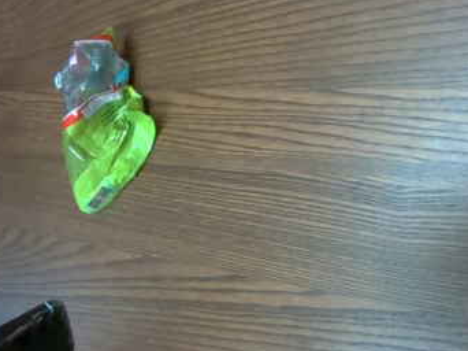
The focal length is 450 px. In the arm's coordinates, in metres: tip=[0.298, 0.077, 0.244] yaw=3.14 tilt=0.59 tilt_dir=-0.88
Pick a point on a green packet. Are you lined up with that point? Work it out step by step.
Green packet: pixel (110, 129)
Where the gripper would land: (422, 214)
Offset right in the image: about -0.268 m
Offset up in the image: about 0.069 m
Image right, in the arm's axes = (cos(yaw), sin(yaw)) = (cos(3.14), sin(3.14)) = (-1.000, 0.002)
Image up, in the arm's axes = (-sin(yaw), cos(yaw)) = (-0.002, -1.000)
Move = offset right * image right + offset up * image up = -0.268 * (-1.000, 0.002) + 0.069 * (-0.002, -1.000) = (0.268, -0.070) m
New position = tip + move = (0.298, 0.077) + (0.268, -0.070) = (0.566, 0.007) m
Distance to move = sqrt(0.268^2 + (-0.070)^2) = 0.277 m
Lined up (within 0.02 m)? 0.277 >= 0.02, so no
